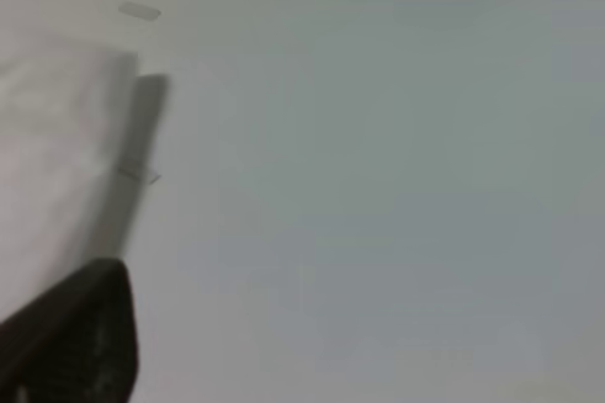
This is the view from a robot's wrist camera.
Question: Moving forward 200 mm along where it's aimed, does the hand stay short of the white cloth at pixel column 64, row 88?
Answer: Yes.

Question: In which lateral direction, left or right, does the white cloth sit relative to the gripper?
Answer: Left.

